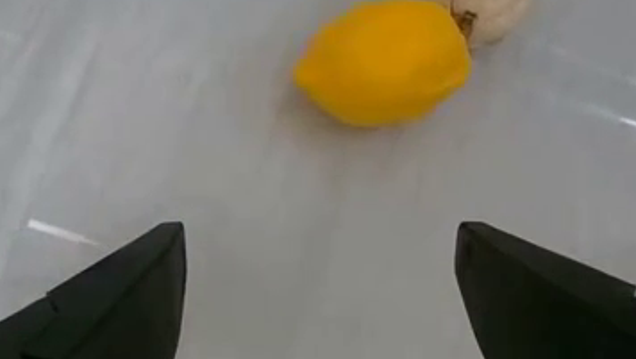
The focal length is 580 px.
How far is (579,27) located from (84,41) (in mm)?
237

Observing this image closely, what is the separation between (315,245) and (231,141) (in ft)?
0.179

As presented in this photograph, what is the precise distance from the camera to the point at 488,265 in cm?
9.7

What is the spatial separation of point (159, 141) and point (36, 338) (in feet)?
0.554

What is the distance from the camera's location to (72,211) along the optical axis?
21.1cm

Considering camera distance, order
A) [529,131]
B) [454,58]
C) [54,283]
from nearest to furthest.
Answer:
[54,283] < [454,58] < [529,131]

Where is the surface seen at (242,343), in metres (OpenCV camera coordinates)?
(-0.030, 0.064, 0.225)

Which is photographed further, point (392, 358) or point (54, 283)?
point (392, 358)

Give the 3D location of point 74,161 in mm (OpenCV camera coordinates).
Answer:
(-93, -7, 213)

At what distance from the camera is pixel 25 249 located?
0.668 feet

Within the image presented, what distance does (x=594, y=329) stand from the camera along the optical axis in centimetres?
7.2

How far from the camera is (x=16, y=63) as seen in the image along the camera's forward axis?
210mm

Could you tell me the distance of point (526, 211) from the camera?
0.274m

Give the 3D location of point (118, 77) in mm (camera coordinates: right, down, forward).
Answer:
(-79, -40, 222)

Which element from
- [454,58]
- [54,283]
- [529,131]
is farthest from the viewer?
[529,131]

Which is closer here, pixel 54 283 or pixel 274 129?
pixel 54 283

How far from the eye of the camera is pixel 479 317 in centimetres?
10.1

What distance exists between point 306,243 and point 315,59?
75 mm

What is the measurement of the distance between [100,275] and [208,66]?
0.166 meters

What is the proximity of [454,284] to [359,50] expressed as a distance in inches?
4.41

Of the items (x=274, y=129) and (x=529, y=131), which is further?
(x=529, y=131)

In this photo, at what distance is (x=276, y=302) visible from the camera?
232mm

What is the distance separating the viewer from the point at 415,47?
0.216m
